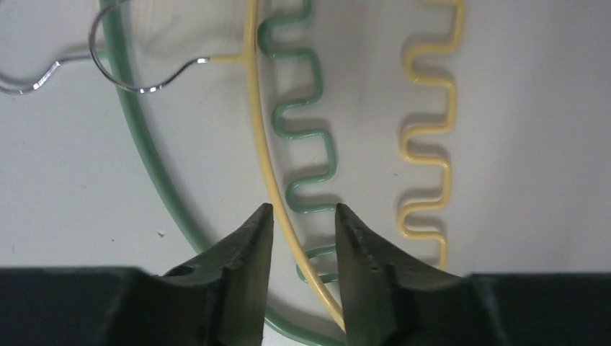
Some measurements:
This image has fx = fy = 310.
Tell me the depth offset from point (182, 276) to point (559, 220). I need it in metres. A rough figure will do. Leave out the unit.
Answer: 0.14
Tell me the depth offset from point (258, 246) to point (369, 76). I need it in metres. A rough figure will do. Leave out the unit.
Answer: 0.09
I want to know how far point (182, 276) is from point (284, 321). I need it in metres. A rough figure will do. Leave out the unit.
Answer: 0.16
Is point (292, 309) more than 0.39 meters from where the picture was taken? Yes or no?
Answer: no
I want to know how far point (284, 321) is from the camera. I need it in metres. A rough figure will do. Leave out the unit.
Answer: 0.21
How far do you reckon point (292, 309) is from point (559, 220), in metres? A rough figure will do. Leave out the unit.
Answer: 0.19
From point (258, 246), how far is point (369, 76), in metres? A rough figure will do. Leave out the unit.
Answer: 0.13
I'd like the distance from the camera to point (27, 102). I need it in metres. A rough figure will do. Leave out the unit.
Answer: 0.19
